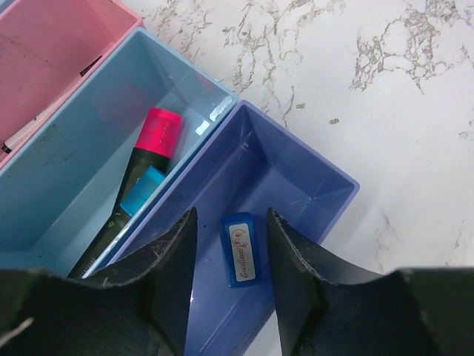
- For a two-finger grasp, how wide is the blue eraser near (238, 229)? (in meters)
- 0.018 m
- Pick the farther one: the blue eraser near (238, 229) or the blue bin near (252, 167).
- the blue bin
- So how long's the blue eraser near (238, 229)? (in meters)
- 0.038 m
